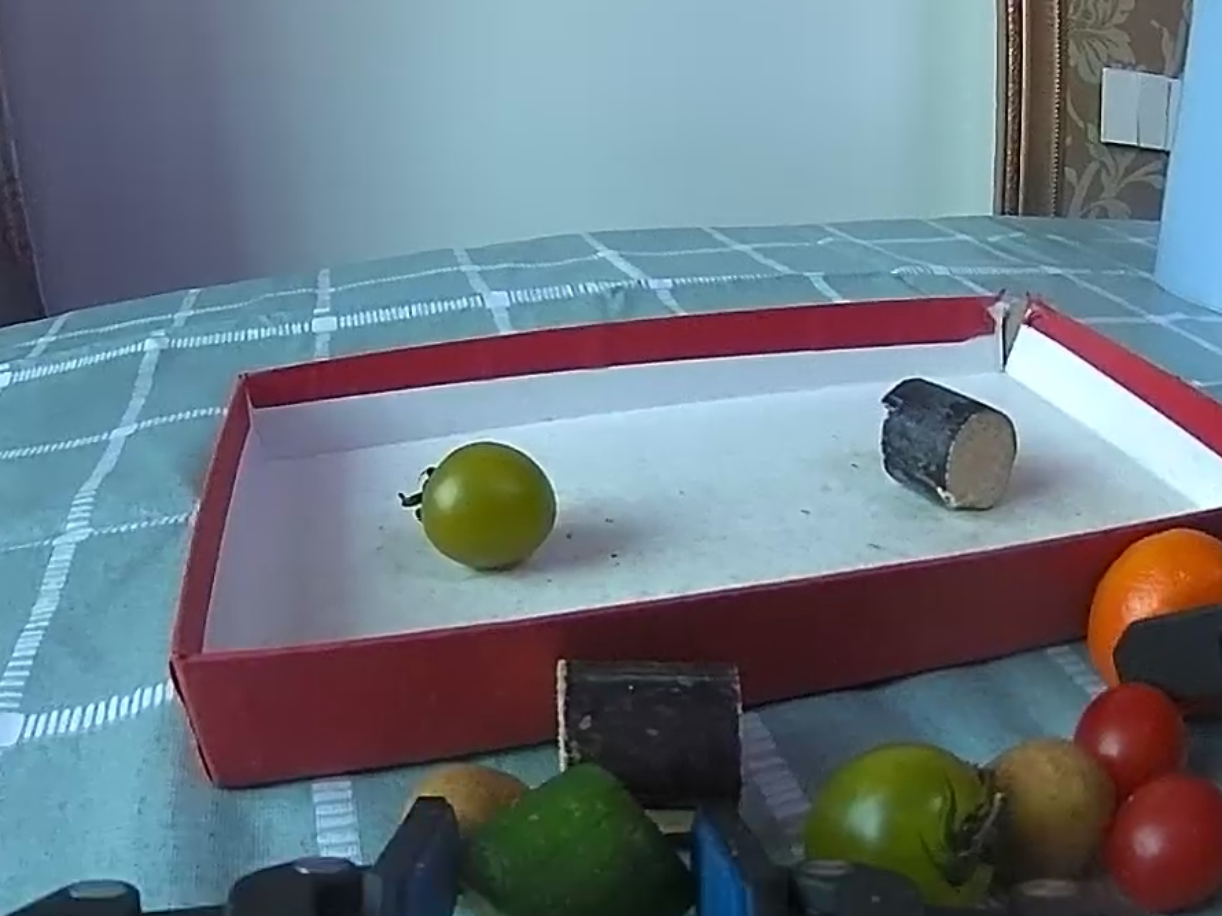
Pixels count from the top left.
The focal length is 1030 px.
Ignoring horizontal offset, is the red-rimmed white tray seen at 733,518 down or up from the green fruit chunk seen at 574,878 in the frame?

Up

If the robot picked up the red-rimmed white tray seen at 733,518, would it need to carry it left or right to reach the orange seen at 1184,567?

Right

How should the green fruit chunk seen at 574,878 be displaced, using the camera's left/right, up/down and forward/back directions, so that it sits where the orange seen at 1184,567 is? Report lengths in centimeters.

Right 14.0 centimeters, up 4.4 centimeters, forward 6.7 centimeters

Does the green tomato seen at 482,506 have a width smaller than 7 centimeters? (Y/N)

Y

If the green tomato seen at 482,506 stays put, does the green fruit chunk need a nudge closer to the camera or farther from the camera to meet it?

Farther

Is the red-rimmed white tray seen at 733,518 farther from the camera than the green fruit chunk? Answer farther if so, closer if not.

Farther

Moving the green tomato seen at 482,506 toward the orange seen at 1184,567: is that a move to the left or to the right in this view?

Right

If the robot picked up the green tomato seen at 482,506 and carried it over to the green fruit chunk, would it move up or down in the image?

Down

